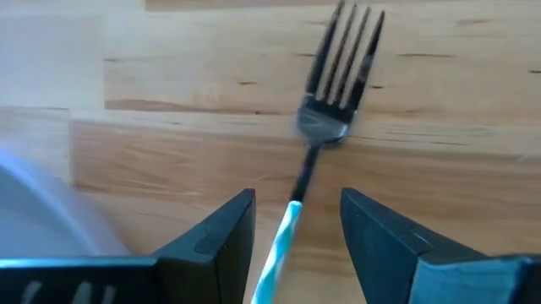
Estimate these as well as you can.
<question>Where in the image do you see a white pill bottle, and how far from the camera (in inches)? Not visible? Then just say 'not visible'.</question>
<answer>not visible</answer>
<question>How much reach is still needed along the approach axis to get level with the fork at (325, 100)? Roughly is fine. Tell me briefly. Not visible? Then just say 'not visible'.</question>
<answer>About 1 inch.</answer>
